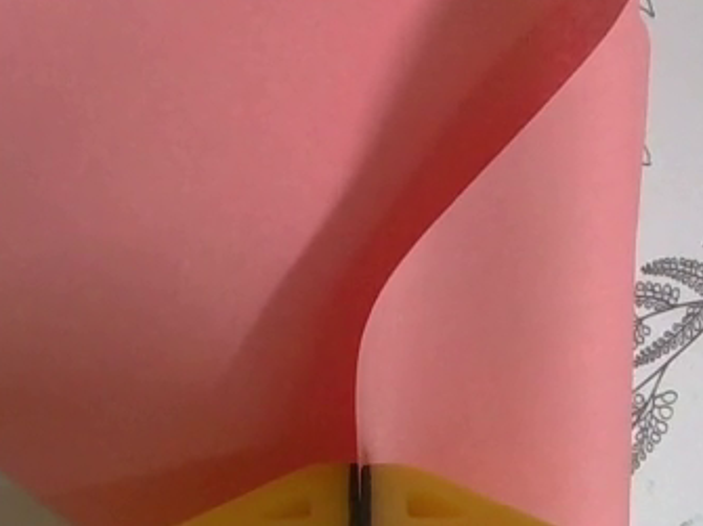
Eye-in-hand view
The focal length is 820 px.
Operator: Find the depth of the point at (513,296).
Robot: 10.6 cm
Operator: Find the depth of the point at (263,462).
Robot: 9.8 cm
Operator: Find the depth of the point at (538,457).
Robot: 11.2 cm
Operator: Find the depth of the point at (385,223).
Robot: 10.0 cm
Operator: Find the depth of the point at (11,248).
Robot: 8.4 cm
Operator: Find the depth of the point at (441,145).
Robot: 10.1 cm
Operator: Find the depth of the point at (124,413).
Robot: 9.1 cm
